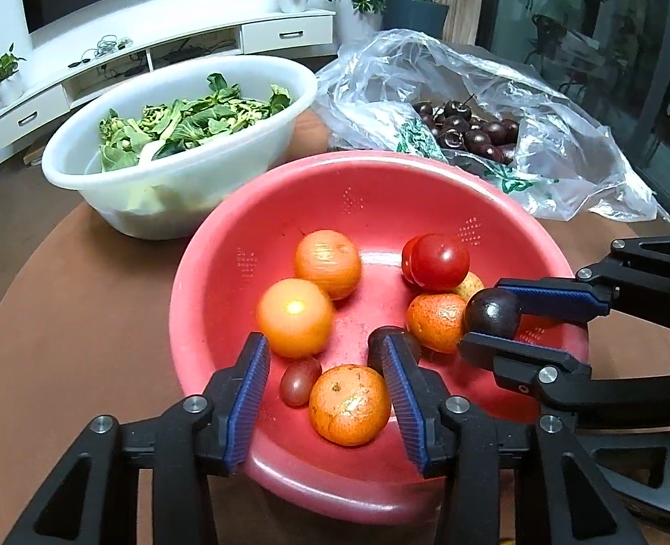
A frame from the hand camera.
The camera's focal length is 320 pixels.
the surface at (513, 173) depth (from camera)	202 millimeters
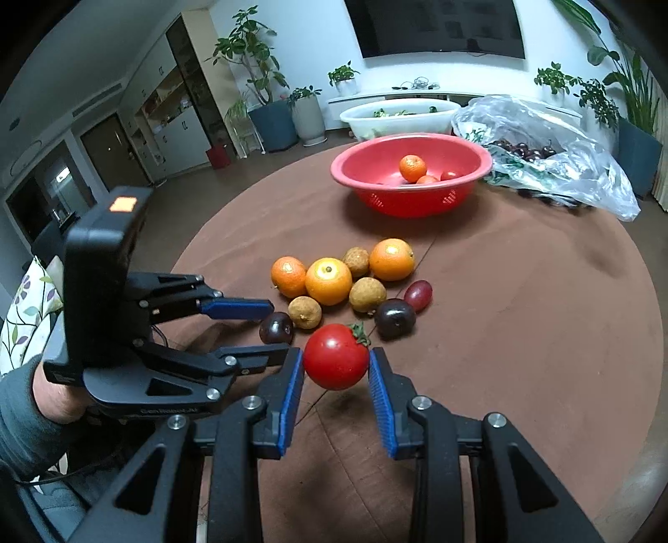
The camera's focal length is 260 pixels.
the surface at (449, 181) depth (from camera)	200 millimeters
